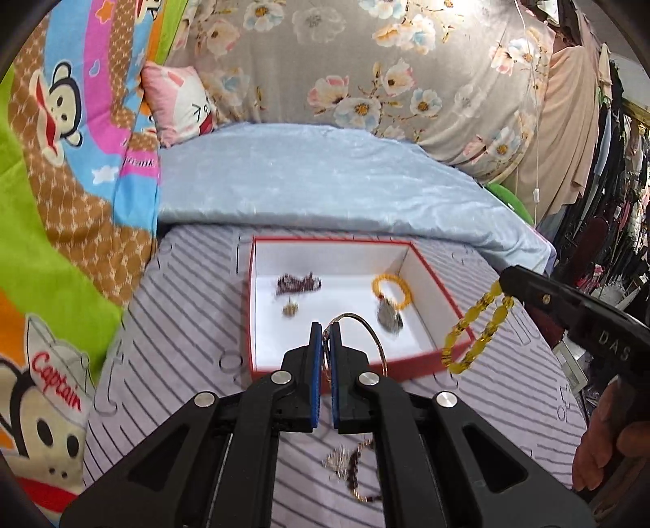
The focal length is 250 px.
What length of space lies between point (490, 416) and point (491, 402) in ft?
0.07

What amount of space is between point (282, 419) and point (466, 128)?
1.40 m

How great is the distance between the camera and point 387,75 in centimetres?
87.3

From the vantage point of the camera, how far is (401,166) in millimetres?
873

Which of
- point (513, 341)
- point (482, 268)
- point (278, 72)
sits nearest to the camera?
point (513, 341)

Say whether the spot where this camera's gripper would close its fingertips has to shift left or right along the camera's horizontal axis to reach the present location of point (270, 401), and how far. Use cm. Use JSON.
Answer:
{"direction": "left", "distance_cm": 1.7}

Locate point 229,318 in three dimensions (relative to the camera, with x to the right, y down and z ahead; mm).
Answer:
(-115, 65, 279)

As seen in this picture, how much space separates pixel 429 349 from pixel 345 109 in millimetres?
1104

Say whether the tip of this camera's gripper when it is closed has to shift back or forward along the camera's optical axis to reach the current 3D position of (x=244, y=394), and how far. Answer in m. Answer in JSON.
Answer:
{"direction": "back", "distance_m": 0.060}

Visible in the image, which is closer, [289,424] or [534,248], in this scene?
[289,424]

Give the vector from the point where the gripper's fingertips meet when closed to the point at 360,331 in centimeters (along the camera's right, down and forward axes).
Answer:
(4.4, 4.8, 16.7)

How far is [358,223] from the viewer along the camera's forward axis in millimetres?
466

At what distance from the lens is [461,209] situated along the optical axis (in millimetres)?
635

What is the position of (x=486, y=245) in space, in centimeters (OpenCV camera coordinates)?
(41.6, -4.6, 55.1)

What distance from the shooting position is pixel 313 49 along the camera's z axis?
2.518ft

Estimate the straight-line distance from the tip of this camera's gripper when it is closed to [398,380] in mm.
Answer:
167

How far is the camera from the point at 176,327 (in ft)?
0.82

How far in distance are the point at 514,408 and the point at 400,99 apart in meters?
1.24

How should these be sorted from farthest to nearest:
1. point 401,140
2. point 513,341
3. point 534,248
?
point 401,140 → point 534,248 → point 513,341

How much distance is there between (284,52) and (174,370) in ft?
3.76

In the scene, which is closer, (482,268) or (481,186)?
(482,268)

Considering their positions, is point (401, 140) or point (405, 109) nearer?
point (405, 109)

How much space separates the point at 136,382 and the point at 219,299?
0.499 feet

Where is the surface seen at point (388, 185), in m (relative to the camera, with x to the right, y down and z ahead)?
(0.172, -0.212, 0.642)

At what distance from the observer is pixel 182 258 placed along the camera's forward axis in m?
0.34

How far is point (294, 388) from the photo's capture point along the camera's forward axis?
3.05 inches

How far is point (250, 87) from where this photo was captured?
86.5 centimetres
